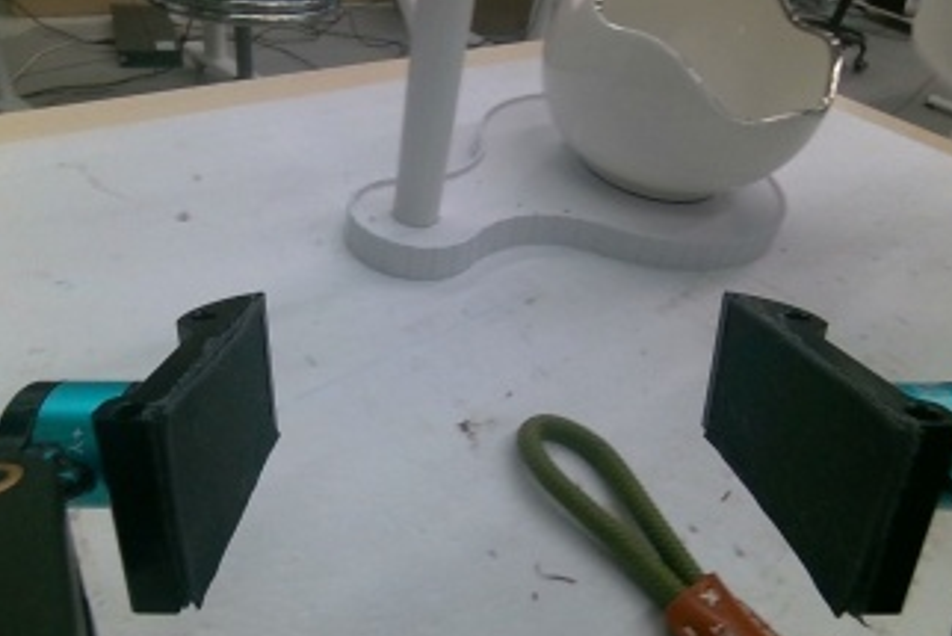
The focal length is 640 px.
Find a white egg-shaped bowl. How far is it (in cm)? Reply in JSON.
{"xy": [690, 72], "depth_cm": 25.6}
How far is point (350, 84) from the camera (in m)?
0.417
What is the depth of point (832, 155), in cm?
44.7
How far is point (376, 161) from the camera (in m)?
0.339
